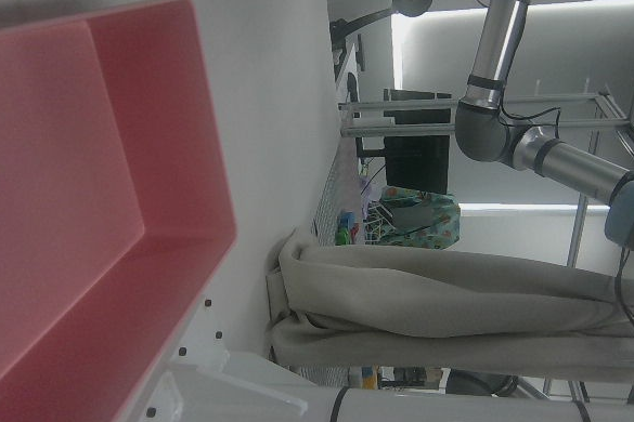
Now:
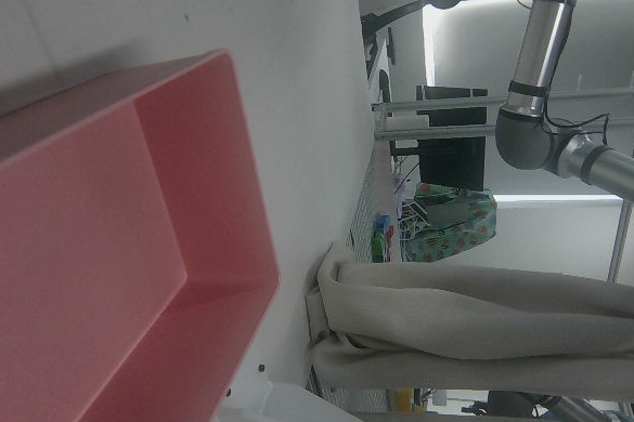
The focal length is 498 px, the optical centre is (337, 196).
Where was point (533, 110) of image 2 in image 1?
[490, 103]
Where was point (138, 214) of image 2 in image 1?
[95, 159]
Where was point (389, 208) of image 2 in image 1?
[354, 207]
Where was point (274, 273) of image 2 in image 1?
[231, 226]
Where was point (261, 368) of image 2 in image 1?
[219, 335]
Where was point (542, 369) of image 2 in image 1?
[493, 346]
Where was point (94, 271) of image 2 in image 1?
[49, 205]
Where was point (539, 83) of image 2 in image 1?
[496, 77]
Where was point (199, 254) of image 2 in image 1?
[157, 207]
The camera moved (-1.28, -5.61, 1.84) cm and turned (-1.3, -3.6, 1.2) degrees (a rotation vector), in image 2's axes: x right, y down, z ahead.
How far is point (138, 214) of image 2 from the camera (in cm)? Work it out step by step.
Same point in image 1: (95, 159)
Lens distortion: small
With the camera's turn undone = (95, 159) rotated by (1.3, 3.6, -1.2) degrees = (131, 153)
Disparity in y = 153 - 214 = -61 px
Pixels from centre = 153 - 196 = -43 px
Depth = (focal length * move down - pixels from centre * move ahead) / disparity = (498 * (-5.61) - (-43) * 1.84) / (-61) = (-2793.78 - (-79.12)) / (-61) = -2714.66 / (-61) = 44.5 cm
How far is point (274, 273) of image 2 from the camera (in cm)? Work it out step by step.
Same point in image 1: (231, 226)
Lens distortion: small
With the camera's turn undone = (231, 226) rotated by (1.3, 3.6, -1.2) degrees = (264, 216)
Disparity in y = 216 - 273 = -57 px
Pixels from centre = 216 - 196 = 20 px
Depth = (focal length * move down - pixels from centre * move ahead) / disparity = (498 * (-5.61) - 20 * 1.84) / (-57) = (-2793.78 - 36.8) / (-57) = -2830.58 / (-57) = 49.7 cm
